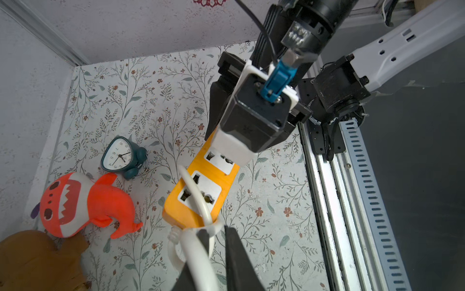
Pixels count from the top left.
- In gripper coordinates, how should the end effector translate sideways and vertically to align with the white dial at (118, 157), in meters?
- Left 0.254 m and down 0.122 m
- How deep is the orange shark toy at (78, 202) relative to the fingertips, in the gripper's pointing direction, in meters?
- 0.190 m
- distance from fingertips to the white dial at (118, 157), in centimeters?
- 40.0 cm
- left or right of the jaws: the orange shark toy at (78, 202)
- Left
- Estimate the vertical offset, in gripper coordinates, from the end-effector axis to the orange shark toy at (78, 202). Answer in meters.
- Down 0.169 m
